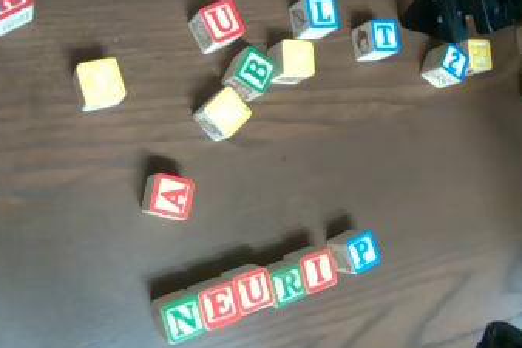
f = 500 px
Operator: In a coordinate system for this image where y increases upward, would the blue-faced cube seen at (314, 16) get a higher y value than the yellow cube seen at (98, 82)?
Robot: yes
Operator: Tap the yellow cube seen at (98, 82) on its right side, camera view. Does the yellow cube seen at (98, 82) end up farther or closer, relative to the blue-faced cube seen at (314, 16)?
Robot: farther
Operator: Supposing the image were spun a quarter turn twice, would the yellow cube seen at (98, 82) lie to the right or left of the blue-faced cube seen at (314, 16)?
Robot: right
